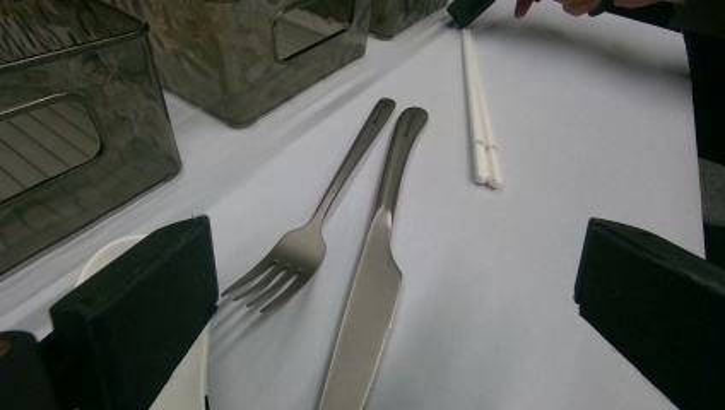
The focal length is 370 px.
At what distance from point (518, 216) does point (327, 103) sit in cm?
14.8

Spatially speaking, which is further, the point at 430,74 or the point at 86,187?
the point at 430,74

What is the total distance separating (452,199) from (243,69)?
14.0 cm

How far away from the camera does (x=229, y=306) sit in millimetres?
154

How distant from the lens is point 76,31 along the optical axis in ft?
0.612

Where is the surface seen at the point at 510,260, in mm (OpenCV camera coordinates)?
(75, 28, 188)

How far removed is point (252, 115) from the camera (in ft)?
0.762

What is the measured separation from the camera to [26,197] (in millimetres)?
142

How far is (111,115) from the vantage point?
6.06 inches

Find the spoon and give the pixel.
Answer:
(106, 257)

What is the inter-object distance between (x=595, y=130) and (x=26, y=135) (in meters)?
0.370

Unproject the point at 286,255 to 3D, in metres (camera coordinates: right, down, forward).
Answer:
(-0.035, 0.023, 0.172)

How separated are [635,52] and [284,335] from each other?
45.7 centimetres

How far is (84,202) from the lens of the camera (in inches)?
6.40

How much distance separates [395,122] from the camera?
0.837 feet

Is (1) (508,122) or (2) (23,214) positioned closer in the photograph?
(2) (23,214)

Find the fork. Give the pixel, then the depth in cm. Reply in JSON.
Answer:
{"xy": [294, 257], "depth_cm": 17.2}

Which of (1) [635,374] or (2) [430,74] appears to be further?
(2) [430,74]

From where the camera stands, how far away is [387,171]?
217 millimetres
